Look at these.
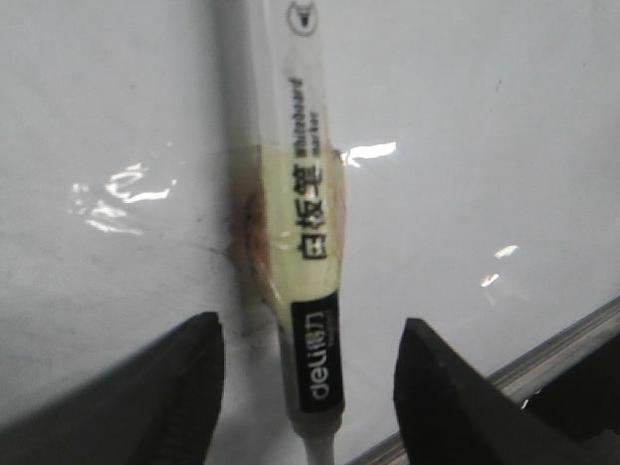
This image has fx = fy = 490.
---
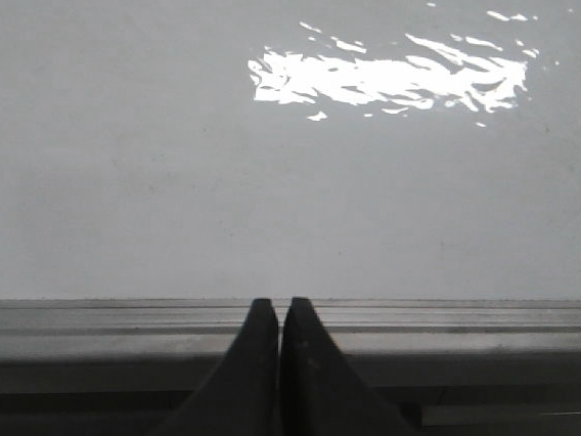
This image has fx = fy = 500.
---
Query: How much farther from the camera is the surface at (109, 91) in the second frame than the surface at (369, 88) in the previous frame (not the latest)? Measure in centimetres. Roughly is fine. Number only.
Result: 4
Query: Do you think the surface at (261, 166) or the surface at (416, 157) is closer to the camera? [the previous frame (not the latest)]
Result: surface at (261, 166)
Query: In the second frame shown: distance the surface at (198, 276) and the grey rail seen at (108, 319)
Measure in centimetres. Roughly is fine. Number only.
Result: 3
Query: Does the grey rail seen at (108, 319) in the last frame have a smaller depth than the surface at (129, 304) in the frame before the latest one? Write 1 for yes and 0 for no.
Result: 0
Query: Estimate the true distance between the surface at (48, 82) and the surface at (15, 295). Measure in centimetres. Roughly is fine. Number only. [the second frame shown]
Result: 7
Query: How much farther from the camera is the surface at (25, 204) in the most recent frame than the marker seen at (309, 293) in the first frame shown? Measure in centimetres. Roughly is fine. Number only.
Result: 8
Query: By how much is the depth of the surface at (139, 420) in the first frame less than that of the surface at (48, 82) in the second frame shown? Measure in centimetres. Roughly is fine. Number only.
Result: 10
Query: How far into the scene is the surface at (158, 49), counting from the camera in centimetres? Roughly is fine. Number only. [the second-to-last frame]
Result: 10
